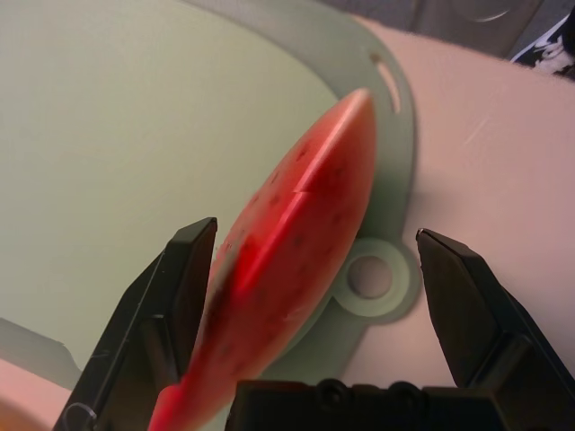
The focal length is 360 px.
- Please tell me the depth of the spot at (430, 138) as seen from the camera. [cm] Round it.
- About 16 cm
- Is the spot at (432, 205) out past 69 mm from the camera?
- Yes
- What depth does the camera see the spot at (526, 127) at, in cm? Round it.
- About 15 cm
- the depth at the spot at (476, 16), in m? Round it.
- About 0.15 m
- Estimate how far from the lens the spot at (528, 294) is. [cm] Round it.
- About 15 cm
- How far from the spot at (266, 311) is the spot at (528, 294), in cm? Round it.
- About 12 cm
